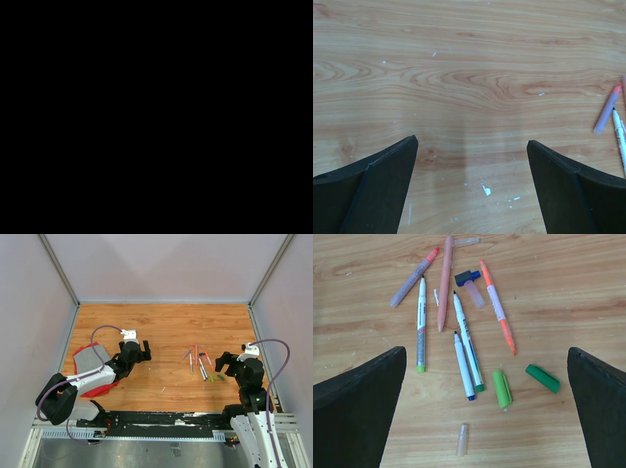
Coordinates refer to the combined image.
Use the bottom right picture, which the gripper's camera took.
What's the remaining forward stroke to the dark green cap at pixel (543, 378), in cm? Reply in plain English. Depth-wise, along the approach, the dark green cap at pixel (543, 378) lies in front of the fingers by 6.2 centimeters.
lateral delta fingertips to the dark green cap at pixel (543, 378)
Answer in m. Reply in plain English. The side-to-side move that centers the gripper on the dark green cap at pixel (543, 378) is 0.068 meters right.
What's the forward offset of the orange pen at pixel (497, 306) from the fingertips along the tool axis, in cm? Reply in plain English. The approach-axis offset between the TCP and the orange pen at pixel (497, 306) is 14.6 centimeters.
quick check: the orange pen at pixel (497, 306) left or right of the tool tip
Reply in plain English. For alignment with the orange pen at pixel (497, 306), the direction of travel is right.
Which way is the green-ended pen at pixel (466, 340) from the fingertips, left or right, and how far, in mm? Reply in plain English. Taken left-right from the claw, the green-ended pen at pixel (466, 340) is located 20 millimeters left.
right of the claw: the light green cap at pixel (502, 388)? yes
